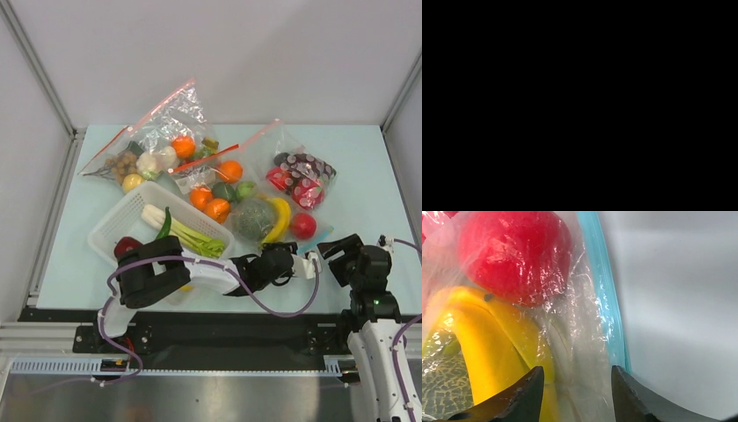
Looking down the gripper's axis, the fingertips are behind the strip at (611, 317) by 2.7 centimetres.
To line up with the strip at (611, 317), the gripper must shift right.
